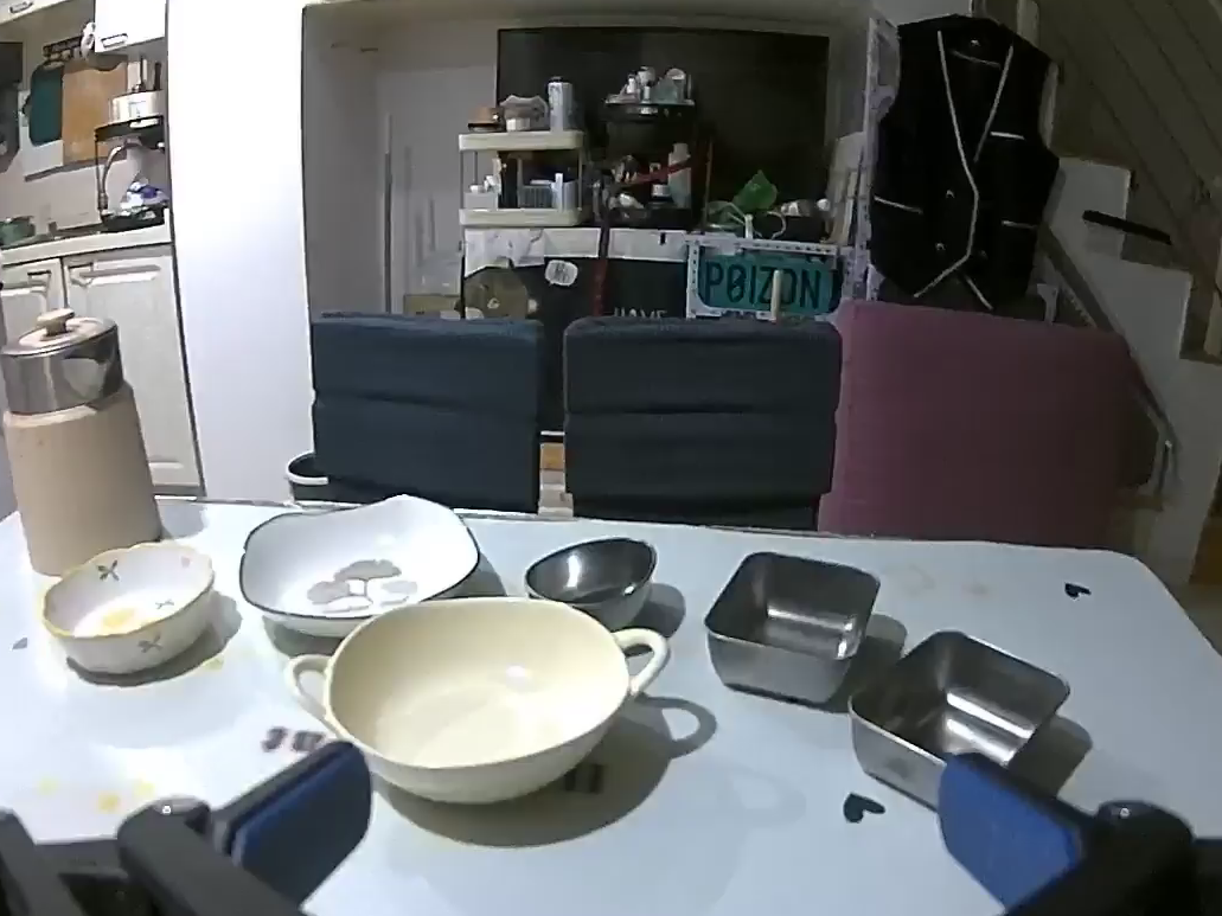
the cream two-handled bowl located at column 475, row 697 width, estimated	18.1 centimeters.
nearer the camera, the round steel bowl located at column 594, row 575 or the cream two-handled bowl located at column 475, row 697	The cream two-handled bowl.
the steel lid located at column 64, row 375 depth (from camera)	60.3 centimeters.
